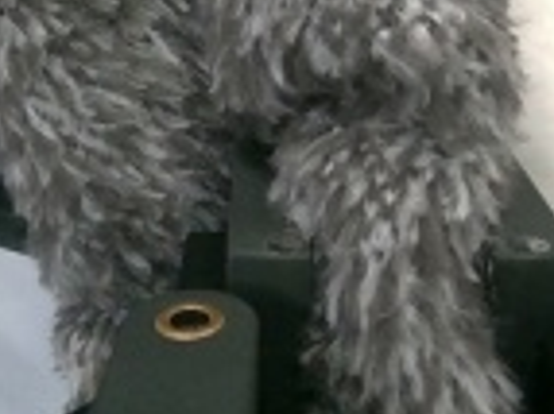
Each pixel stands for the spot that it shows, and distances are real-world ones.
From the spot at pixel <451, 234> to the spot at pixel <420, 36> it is 2 cm.
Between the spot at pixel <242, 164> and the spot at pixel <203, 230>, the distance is 1 cm.
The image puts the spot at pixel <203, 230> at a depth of 9 cm.
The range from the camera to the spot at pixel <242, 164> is 9 cm.
